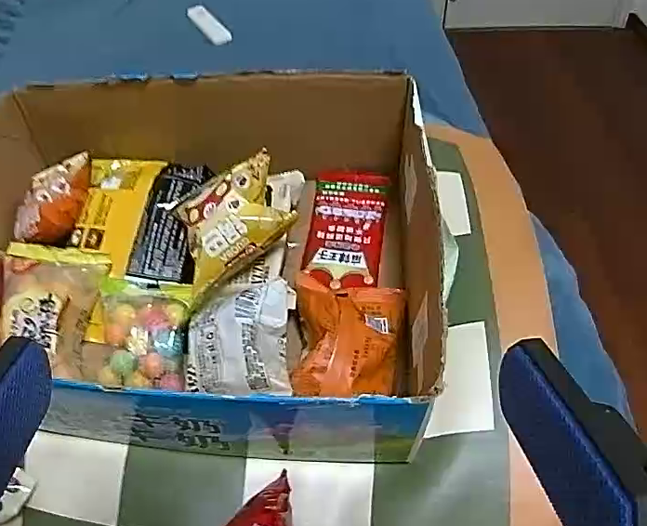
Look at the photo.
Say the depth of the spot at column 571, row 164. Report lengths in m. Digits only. 1.573
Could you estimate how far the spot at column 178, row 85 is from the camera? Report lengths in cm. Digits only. 40.1
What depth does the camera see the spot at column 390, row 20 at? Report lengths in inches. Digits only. 46.7
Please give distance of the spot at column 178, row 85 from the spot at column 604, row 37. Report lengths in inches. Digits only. 83.0
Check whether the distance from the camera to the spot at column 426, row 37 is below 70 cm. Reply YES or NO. NO.
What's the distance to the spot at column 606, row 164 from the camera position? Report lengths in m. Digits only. 1.576
